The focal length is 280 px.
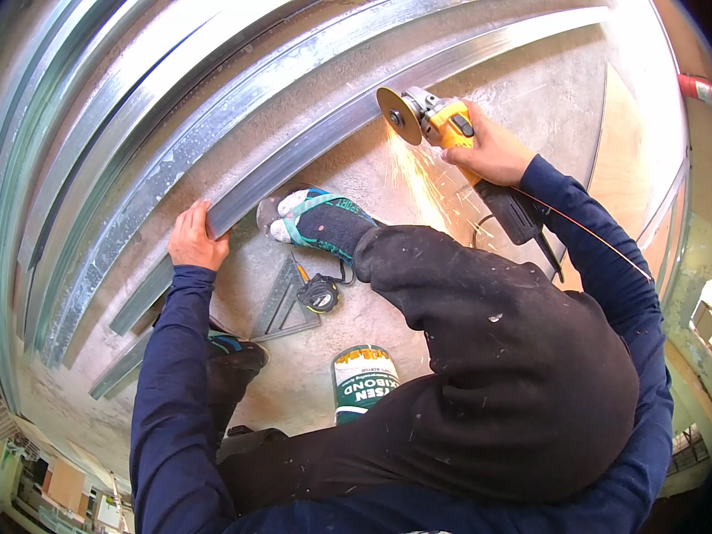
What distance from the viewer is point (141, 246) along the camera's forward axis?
44.1cm

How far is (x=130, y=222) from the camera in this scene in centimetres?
36.9

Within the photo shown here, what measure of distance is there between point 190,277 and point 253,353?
24.1 cm

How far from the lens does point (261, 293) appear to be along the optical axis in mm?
553

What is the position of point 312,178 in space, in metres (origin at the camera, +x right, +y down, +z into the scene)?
(-0.075, -0.154, 0.460)

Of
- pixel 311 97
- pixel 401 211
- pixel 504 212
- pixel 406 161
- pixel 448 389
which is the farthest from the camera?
pixel 401 211

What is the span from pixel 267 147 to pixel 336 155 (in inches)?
4.70

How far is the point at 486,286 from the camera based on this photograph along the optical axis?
206 mm

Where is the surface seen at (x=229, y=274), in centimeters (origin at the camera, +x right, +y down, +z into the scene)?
(-25.4, 1.6, 51.5)

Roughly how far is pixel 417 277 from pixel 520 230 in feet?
0.519

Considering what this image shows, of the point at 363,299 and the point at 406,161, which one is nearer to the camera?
the point at 406,161

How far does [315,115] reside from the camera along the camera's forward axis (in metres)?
0.403

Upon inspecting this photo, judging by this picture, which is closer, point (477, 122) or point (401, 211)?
point (477, 122)

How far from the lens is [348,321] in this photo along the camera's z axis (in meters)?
0.631

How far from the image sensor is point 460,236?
56.1 centimetres

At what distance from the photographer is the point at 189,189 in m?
0.420

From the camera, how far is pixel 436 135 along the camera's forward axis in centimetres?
32.5

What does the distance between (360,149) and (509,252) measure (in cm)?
43.8

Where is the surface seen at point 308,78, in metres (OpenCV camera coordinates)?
(-0.074, -0.311, 0.370)

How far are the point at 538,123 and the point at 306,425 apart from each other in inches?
43.78

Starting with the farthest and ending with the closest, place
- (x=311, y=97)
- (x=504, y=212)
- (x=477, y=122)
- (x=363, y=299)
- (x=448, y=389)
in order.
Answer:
(x=363, y=299) → (x=311, y=97) → (x=504, y=212) → (x=477, y=122) → (x=448, y=389)

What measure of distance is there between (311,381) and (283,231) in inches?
18.08
